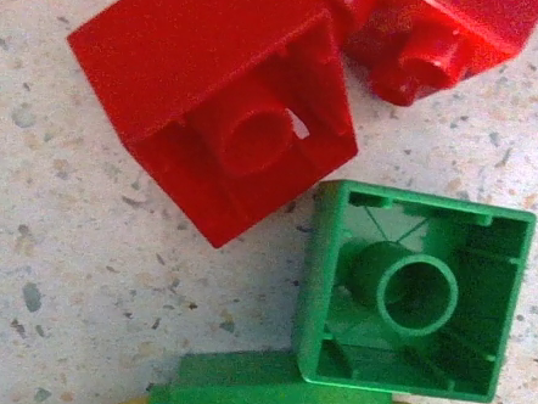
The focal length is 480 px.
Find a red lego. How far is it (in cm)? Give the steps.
Location: (209, 62)
Edges: (129, 150), (330, 17)
Size in pixels = sqrt((330 - 129)^2 + (150 - 17)^2) = 241 px
Physical size ≈ 3.2 cm
Depth = focal length * physical size / size in pixels = 480 * 3.2 / 241 = 6.4 cm
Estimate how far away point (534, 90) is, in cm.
9.3
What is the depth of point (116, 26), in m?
0.069
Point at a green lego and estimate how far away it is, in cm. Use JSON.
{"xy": [409, 290], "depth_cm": 8.8}
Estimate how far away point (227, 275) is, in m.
0.093
